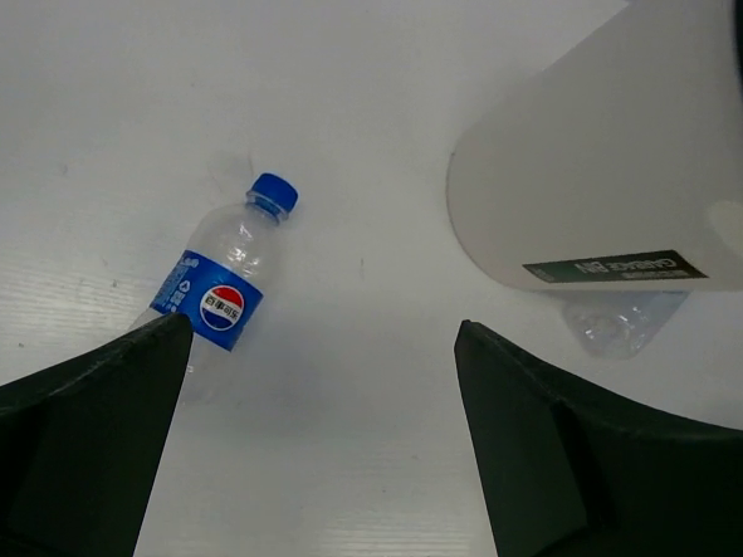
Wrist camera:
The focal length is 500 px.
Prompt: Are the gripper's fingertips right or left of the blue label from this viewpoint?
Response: right

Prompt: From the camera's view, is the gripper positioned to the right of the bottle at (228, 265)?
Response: yep

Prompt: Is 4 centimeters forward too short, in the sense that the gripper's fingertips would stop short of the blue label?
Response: yep

